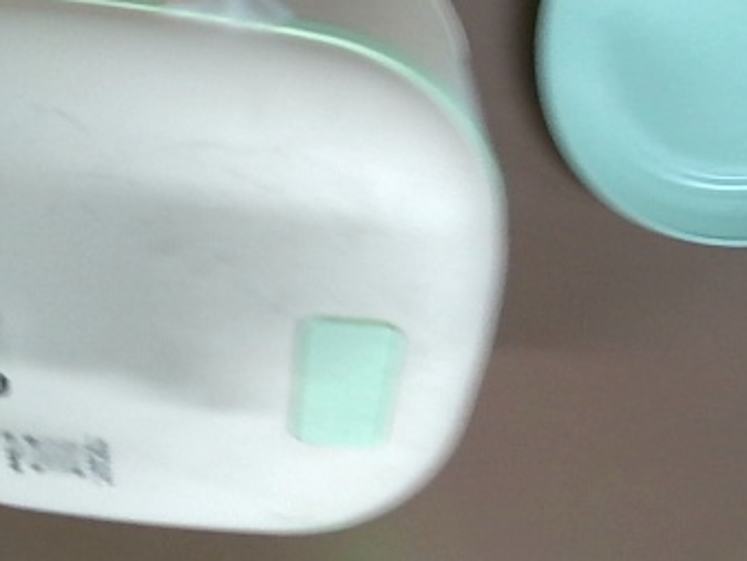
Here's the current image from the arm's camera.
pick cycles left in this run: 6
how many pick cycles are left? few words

6 pick cycles

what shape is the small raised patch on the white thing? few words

rounded rectangle

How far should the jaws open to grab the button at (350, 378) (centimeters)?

The button at (350, 378) measures 2.8 cm across.

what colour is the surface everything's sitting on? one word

Brown

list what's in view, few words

white rounded object with green patch, teal round dish, brown surface

